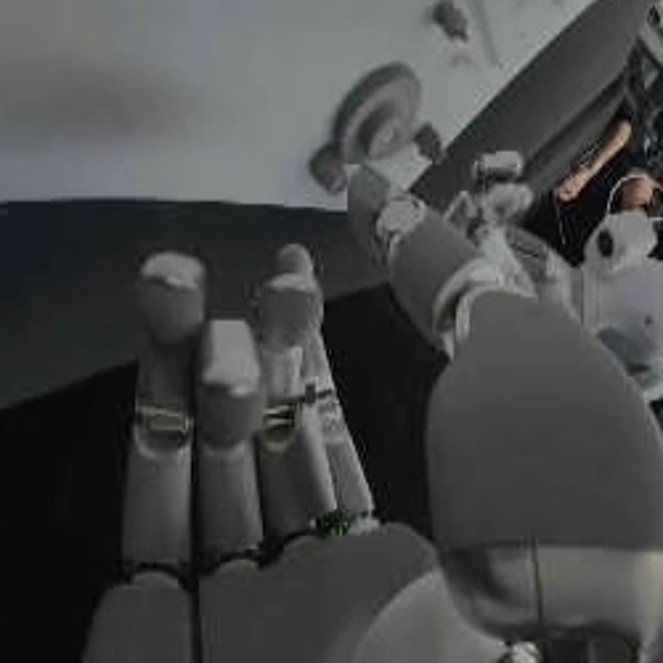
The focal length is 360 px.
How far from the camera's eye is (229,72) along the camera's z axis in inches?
4.93

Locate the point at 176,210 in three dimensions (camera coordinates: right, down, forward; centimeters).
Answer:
(-8.3, -5.0, 17.8)

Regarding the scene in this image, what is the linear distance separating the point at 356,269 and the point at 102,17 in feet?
1.391

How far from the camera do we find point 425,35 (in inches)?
6.61

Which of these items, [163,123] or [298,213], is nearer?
[163,123]

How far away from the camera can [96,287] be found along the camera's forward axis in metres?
0.178

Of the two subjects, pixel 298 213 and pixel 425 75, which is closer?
pixel 425 75

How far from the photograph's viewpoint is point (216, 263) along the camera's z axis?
247 millimetres

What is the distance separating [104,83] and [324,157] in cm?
13.2

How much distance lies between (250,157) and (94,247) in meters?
0.087

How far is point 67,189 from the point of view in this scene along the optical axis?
0.379 ft

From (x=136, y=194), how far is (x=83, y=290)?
64 mm

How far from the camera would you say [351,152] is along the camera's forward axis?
0.674ft

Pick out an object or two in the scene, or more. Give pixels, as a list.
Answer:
- ring (383,115)

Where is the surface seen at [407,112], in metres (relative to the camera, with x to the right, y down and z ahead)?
(0.043, -0.104, 0.194)

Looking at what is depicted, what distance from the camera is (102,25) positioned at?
0.261 feet

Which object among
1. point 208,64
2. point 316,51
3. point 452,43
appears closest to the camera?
point 208,64

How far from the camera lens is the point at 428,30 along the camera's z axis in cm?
16.4
